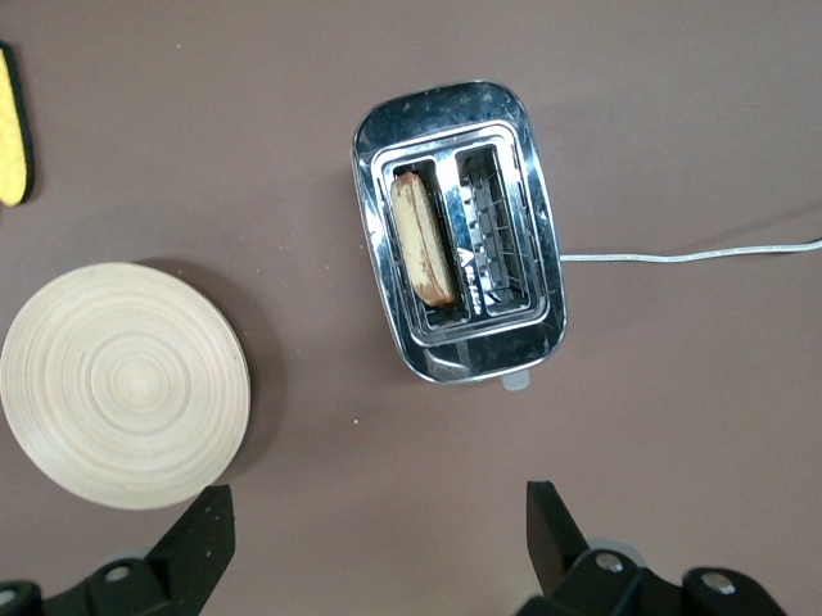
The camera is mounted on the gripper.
For the fingers to line up with the slice located at (424, 253), the hand should shift 0.8 inches right.
The gripper's remaining advance to be level with the slice located at (424, 253) is 9.1 inches.
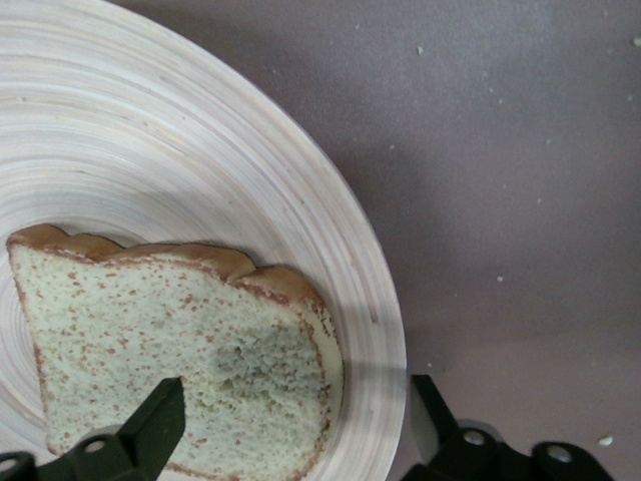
For the fingers to line up with the plate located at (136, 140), the hand should shift 2.5 inches left.
